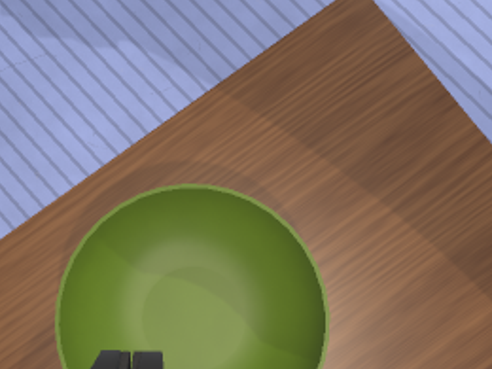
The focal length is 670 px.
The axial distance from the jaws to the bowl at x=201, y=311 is 30.8 centimeters.
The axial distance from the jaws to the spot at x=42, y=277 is 33.0 centimeters.
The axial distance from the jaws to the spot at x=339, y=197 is 33.6 centimeters.
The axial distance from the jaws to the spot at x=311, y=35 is 38.6 centimeters.
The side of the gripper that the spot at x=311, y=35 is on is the right.
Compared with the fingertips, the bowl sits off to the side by 2.8 centimeters right.
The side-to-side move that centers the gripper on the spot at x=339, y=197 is 13.1 centimeters right.
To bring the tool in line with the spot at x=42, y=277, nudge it left.
